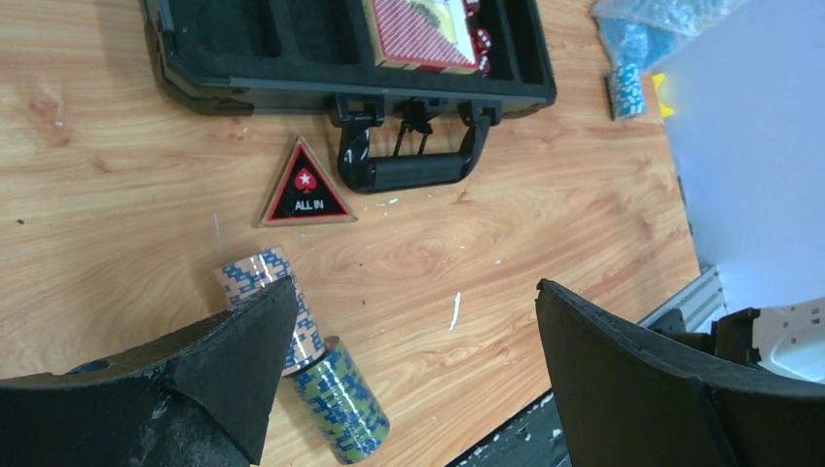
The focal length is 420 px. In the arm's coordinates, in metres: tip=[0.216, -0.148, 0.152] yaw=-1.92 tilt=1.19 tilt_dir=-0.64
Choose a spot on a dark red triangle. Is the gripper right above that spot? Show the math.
Dark red triangle: at (307, 201)
Spot straight below the gripper: (279, 303)
Gap right in the picture ≈ 0.011 m
Gap up in the picture ≈ 0.068 m
Picture right, in the arm's axes = (cos(yaw), sin(yaw)) = (cos(-1.92), sin(-1.92)) = (-0.342, -0.940)
Picture up, in the arm's axes = (-sin(yaw), cos(yaw)) = (0.940, -0.342)
Move = gap right × picture right + gap up × picture up = 0.011 × (-0.342, -0.940) + 0.068 × (0.940, -0.342) = (0.060, -0.034) m
New position = tip + move = (0.216, -0.148) + (0.060, -0.034) = (0.276, -0.182) m
Length of the move = √(0.060² + (-0.034)²) = 0.069 m
Lined up (within 0.02 m)? 0.069 ≥ 0.02, so no
